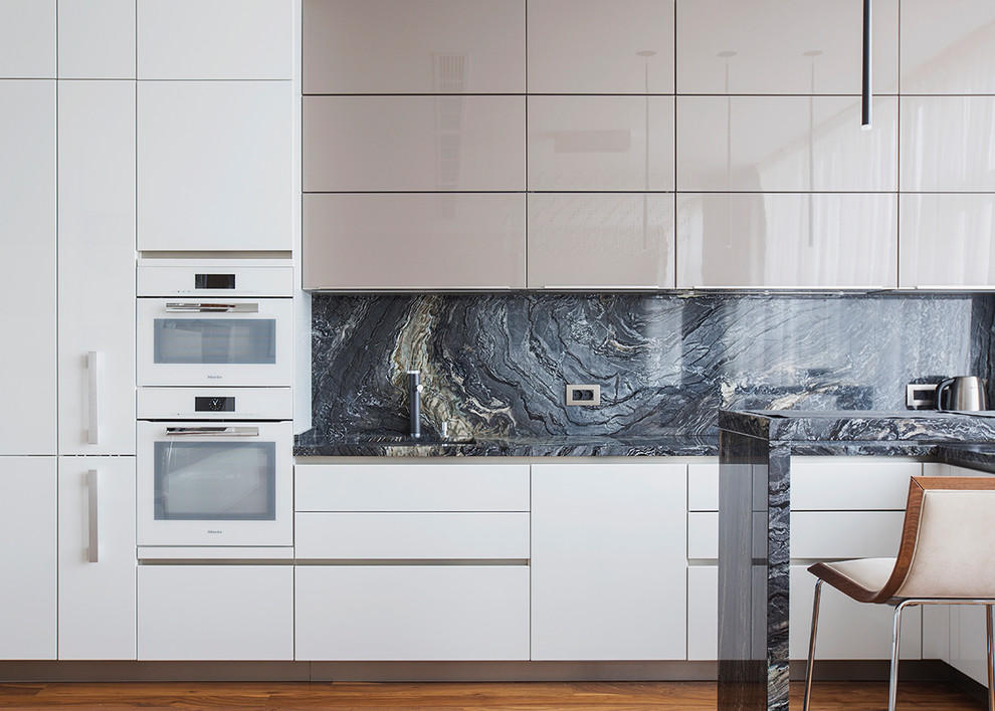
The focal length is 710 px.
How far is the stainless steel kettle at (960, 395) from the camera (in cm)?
288.3
